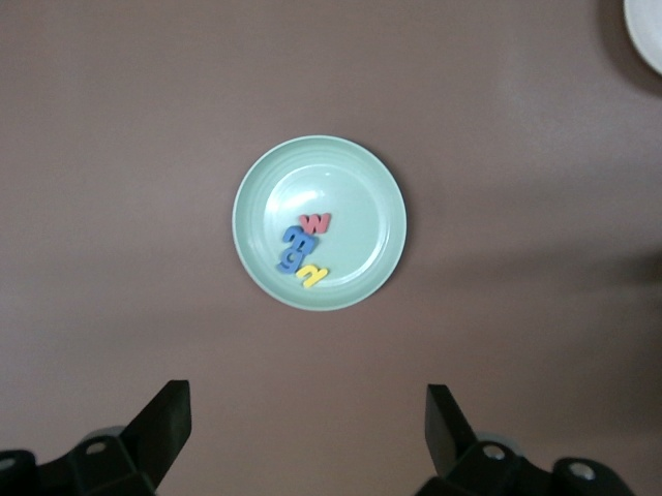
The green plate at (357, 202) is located 327 mm from the end effector's fingertips.
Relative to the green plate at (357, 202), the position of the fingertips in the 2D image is lower.
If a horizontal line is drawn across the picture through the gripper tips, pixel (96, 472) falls below it.
